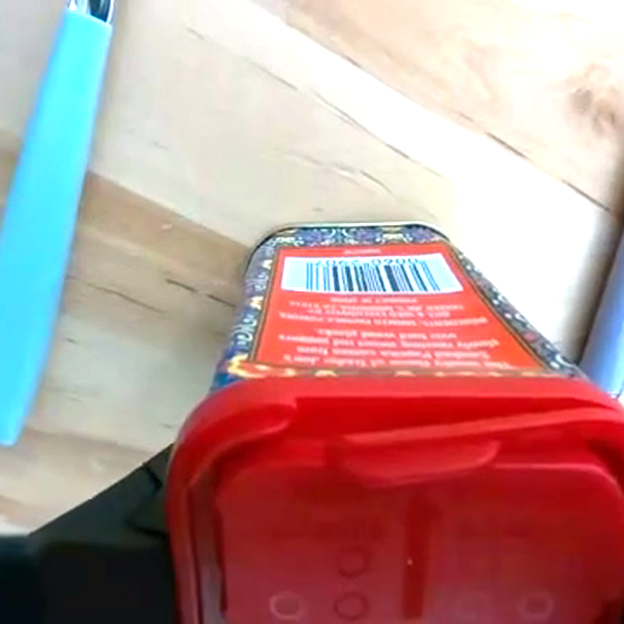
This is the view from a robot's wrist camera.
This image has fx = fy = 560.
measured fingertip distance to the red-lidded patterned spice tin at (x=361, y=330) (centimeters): 4.5
